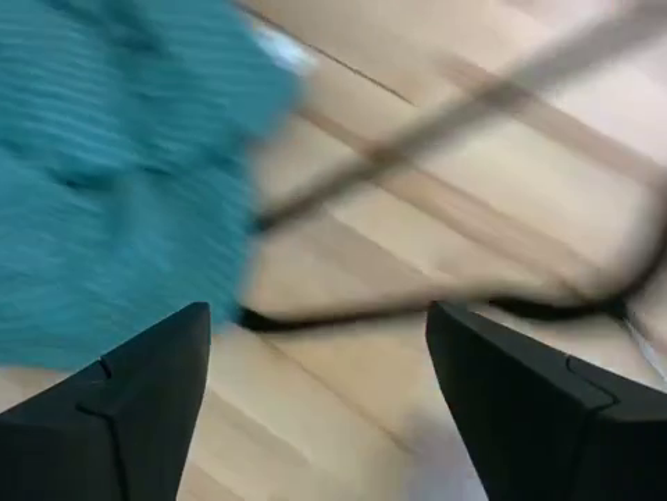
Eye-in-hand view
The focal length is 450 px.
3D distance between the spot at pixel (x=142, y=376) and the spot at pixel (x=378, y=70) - 0.28 metres.
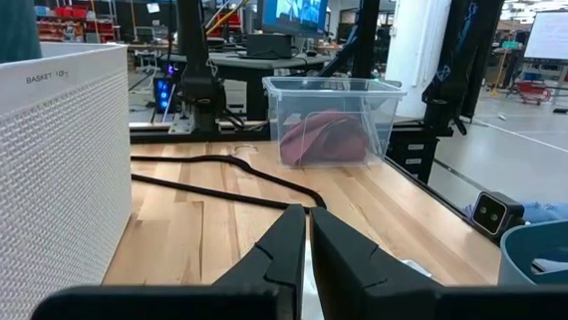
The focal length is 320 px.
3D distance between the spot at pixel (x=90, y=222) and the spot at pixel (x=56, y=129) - 0.10 metres.
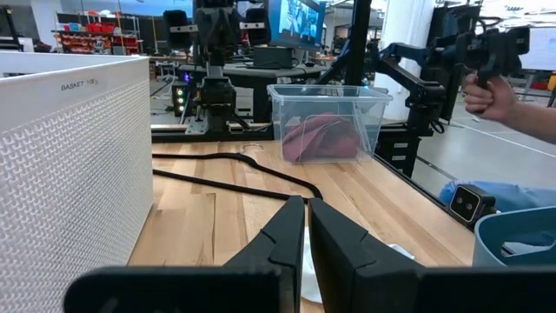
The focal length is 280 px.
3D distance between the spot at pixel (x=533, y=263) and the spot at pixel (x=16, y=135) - 0.40 metres.
